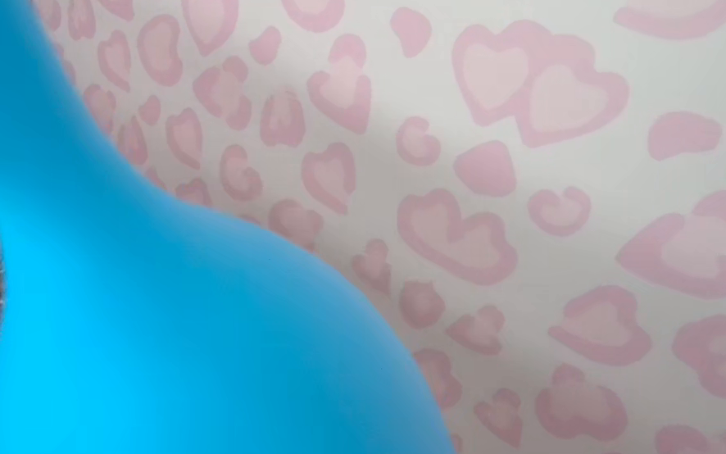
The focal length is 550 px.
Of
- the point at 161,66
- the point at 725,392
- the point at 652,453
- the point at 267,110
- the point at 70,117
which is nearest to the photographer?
the point at 70,117

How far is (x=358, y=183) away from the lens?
52.8 cm

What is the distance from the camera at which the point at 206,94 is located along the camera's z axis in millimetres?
566

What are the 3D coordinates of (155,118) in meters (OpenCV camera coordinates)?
(-0.243, -0.119, 0.604)

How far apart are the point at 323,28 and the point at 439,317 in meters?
0.266

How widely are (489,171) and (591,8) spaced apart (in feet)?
0.413

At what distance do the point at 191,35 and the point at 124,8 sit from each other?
101mm

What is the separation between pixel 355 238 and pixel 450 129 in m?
0.132

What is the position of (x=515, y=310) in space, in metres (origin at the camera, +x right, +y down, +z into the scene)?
(0.117, 0.064, 0.503)

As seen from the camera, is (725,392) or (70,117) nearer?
(70,117)

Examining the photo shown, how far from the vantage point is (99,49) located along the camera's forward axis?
1.994 feet

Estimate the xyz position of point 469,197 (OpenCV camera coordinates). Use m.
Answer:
(0.081, -0.023, 0.491)

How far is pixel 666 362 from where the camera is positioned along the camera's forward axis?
1.539 ft

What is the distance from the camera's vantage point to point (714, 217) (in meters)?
0.431

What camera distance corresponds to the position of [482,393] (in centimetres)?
53.8

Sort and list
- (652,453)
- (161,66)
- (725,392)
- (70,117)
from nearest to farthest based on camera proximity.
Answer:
(70,117) < (725,392) < (652,453) < (161,66)

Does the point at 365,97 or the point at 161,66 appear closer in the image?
the point at 365,97

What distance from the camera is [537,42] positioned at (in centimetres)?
43.9

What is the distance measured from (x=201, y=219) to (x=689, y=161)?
0.431 m

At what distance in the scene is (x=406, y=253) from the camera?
528 mm

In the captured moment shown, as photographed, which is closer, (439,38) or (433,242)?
(439,38)

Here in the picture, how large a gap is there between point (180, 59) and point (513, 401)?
1.470 feet

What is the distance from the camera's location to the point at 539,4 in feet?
1.416
